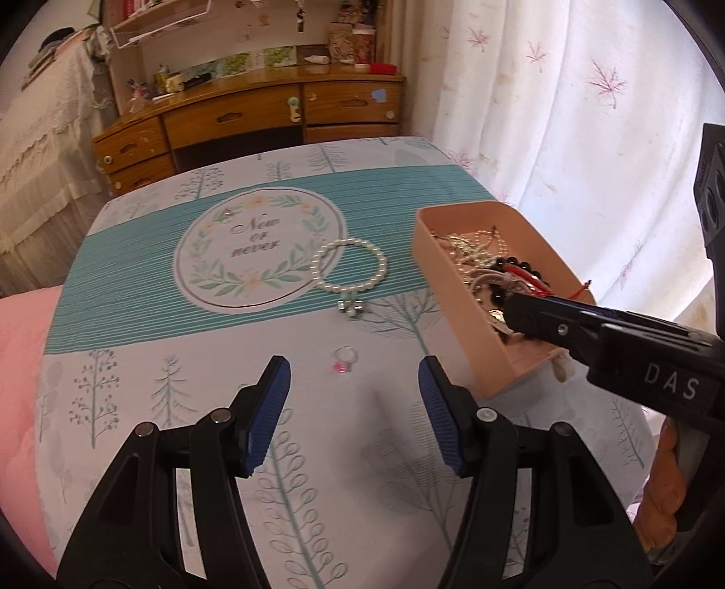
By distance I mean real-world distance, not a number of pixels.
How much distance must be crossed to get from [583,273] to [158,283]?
0.617 m

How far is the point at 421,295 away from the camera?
0.249 m

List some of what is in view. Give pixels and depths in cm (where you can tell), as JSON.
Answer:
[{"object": "floral curtain", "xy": [567, 113]}, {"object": "pink cushion", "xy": [17, 363]}, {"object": "white pearl bracelet", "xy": [349, 267]}, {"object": "small pink-stone ring", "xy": [344, 360]}, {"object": "wooden desk", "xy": [253, 108], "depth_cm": 74.0}]

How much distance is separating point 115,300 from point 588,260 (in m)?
0.671

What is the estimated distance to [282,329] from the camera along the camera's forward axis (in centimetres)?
22.4

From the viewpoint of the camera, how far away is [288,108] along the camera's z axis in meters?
0.769

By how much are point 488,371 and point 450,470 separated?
77 millimetres

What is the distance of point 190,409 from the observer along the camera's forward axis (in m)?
0.173

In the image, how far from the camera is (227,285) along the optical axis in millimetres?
252

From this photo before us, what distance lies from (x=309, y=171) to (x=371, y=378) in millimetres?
320

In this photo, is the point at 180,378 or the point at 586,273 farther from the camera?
the point at 586,273

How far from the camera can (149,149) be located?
28.19 inches

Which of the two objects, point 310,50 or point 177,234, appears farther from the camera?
point 310,50

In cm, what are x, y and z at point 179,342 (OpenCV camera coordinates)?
(-15.7, 5.2, 21.0)

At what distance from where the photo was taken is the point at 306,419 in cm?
17.8

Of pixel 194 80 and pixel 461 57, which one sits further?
pixel 194 80

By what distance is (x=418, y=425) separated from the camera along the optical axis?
176 mm

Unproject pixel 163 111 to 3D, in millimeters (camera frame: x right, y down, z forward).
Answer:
(-655, -590, 640)
